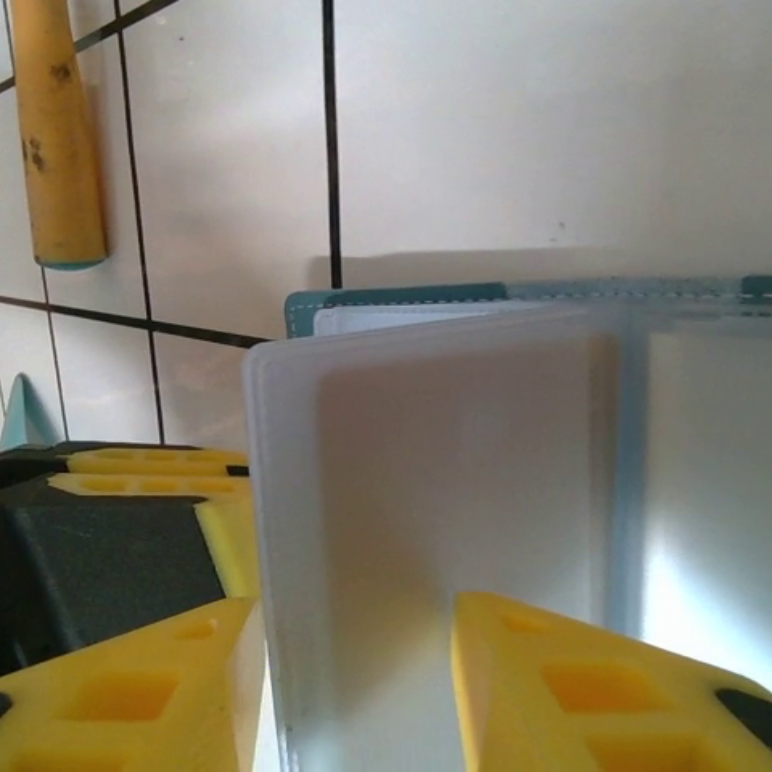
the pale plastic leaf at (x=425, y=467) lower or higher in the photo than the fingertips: Higher.
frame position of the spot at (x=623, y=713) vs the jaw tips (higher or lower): Lower.
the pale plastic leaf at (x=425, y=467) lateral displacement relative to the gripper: 0.9 cm right.
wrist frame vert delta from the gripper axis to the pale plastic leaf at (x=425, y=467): 2.3 cm up.
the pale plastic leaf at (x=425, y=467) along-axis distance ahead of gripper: 0.7 cm.
